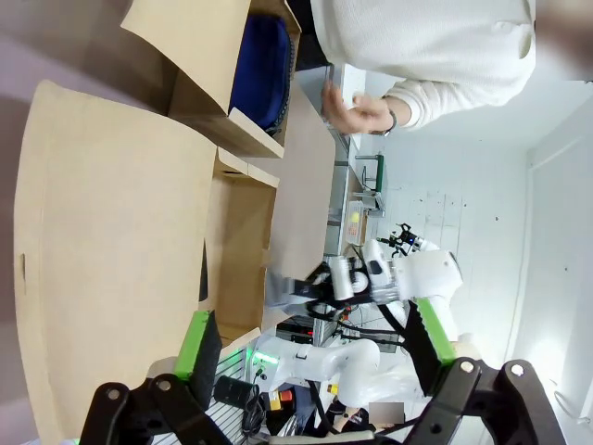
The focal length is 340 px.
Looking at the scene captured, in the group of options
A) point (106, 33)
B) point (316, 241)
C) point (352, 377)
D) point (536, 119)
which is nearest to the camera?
point (106, 33)

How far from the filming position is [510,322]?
285.3cm

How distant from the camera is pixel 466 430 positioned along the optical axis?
8.726 ft

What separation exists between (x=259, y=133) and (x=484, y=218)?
331.2cm

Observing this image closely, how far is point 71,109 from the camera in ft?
0.558

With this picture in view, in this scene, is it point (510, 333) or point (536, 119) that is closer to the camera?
point (536, 119)

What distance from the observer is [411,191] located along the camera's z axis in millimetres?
3354

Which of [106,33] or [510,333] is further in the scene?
[510,333]

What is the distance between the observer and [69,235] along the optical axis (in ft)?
0.587

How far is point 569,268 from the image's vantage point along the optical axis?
2.034 meters

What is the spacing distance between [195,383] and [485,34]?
0.799 metres

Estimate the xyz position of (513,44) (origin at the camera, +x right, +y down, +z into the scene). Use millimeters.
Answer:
(478, -403, 552)

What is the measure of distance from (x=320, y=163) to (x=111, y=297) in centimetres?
87.1

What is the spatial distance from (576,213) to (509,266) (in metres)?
1.053

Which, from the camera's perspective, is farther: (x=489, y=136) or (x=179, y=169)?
(x=489, y=136)

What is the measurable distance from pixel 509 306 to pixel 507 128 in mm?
1771

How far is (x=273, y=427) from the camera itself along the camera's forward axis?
44.83 inches

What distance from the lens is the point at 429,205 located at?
328.1 centimetres

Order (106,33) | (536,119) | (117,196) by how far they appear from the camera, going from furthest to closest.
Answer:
(536,119)
(106,33)
(117,196)

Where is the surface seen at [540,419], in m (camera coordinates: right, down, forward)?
(0.065, 0.051, 0.062)

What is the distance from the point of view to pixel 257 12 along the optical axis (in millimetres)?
474

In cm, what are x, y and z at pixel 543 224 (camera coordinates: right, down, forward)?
(232.2, -2.7, 257.2)

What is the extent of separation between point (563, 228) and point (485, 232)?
92.1 cm
